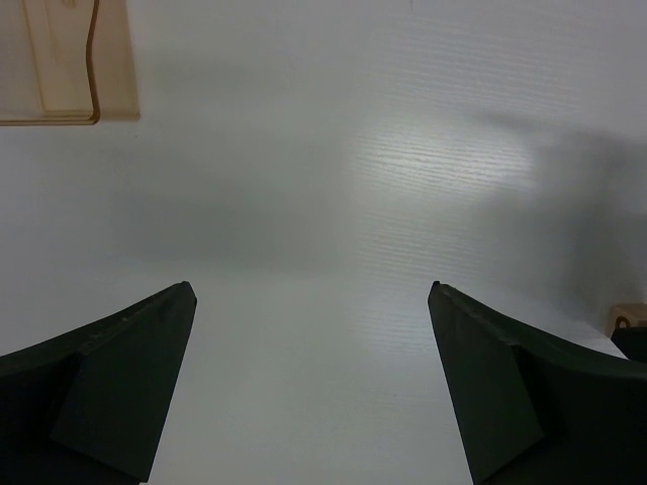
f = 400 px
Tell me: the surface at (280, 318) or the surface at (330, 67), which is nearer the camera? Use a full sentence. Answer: Comparing the surface at (280, 318) and the surface at (330, 67), the smaller distance from the camera belongs to the surface at (330, 67).
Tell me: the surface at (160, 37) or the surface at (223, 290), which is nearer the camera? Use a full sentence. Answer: Comparing the surface at (160, 37) and the surface at (223, 290), the smaller distance from the camera belongs to the surface at (160, 37).
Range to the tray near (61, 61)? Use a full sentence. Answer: The picture puts the tray near (61, 61) at a depth of 26.4 cm.
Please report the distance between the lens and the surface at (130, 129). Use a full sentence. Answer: In camera coordinates, the surface at (130, 129) has a depth of 27.7 cm.
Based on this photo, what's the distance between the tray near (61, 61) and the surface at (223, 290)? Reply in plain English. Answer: Straight-line distance, the tray near (61, 61) to the surface at (223, 290): 19.3 cm.
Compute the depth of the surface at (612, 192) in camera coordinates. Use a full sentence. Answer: Along the camera's viewing axis, the surface at (612, 192) is 30.1 cm out.
